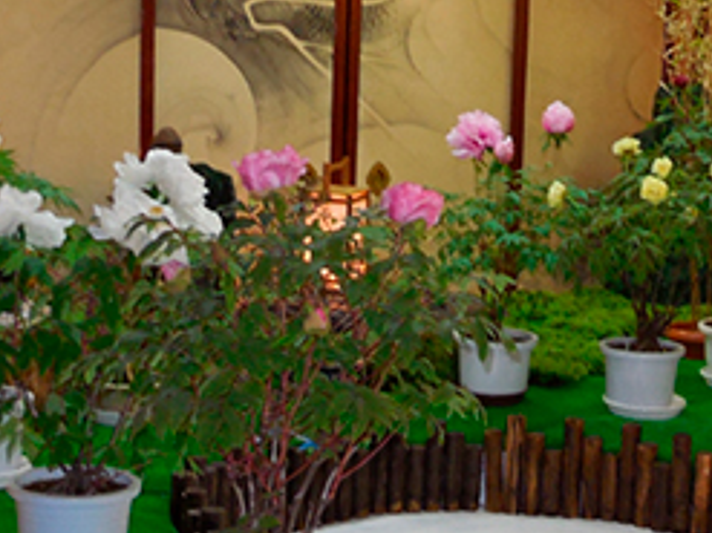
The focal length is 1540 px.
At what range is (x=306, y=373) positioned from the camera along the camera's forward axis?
9.09 feet

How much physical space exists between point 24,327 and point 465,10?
4.91 m

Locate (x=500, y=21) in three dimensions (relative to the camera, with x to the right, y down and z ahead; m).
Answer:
(0.77, -1.29, 8.18)

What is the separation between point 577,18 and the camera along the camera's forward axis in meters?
8.40

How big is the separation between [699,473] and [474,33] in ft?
11.6

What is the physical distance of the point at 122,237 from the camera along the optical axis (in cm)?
305

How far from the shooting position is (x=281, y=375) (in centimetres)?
284

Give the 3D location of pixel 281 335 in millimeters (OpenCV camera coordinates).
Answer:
(-130, 123, 2750)

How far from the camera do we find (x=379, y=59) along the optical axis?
779cm

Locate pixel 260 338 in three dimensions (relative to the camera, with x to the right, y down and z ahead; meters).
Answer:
(-0.16, 0.13, 2.71)

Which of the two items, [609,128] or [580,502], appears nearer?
[580,502]

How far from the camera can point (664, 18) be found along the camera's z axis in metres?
8.30

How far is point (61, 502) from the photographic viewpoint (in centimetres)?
343

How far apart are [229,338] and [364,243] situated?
0.32 m

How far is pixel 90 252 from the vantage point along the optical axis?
10.5ft

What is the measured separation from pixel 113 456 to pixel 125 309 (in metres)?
0.70

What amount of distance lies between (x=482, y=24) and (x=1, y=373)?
5.09m

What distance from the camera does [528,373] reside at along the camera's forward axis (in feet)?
19.2

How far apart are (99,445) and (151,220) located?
2.42ft
